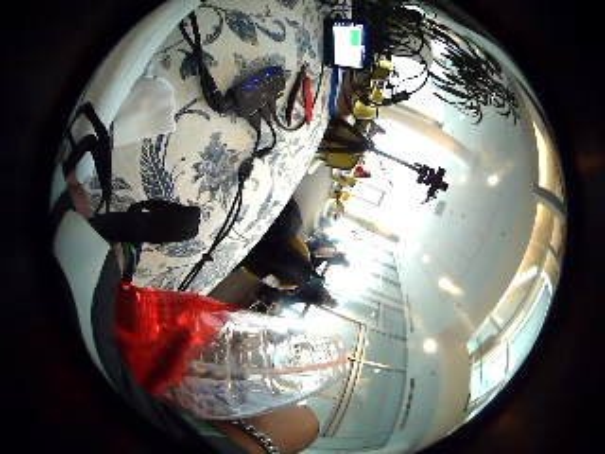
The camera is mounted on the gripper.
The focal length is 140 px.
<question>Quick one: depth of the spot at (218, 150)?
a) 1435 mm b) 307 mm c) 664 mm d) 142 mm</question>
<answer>d</answer>
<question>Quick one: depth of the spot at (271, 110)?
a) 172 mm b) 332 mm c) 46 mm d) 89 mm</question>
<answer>a</answer>
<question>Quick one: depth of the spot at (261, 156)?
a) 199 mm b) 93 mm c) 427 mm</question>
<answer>a</answer>
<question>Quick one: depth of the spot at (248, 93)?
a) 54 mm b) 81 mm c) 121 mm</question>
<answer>c</answer>
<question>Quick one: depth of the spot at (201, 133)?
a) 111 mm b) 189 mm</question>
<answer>a</answer>
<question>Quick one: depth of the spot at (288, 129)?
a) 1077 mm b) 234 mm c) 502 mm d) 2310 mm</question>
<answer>b</answer>
